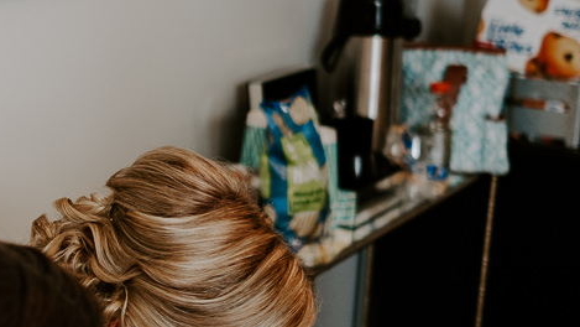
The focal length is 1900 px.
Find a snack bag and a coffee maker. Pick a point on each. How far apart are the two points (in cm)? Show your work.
Snack bag: at (294, 169), depth ~ 258.0 cm
Coffee maker: at (365, 73), depth ~ 298.9 cm
Difference in the image plane ~ 21.2 cm
Depth difference = 298.9 - 258.0 = 40.9 cm
Distance = sqrt(difference in the image plane**2 + depth difference**2) = sqrt(21.2**2 + 40.9**2) = 46.1 cm
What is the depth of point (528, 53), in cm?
324.1
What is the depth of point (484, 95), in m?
3.082
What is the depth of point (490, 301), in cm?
331.1
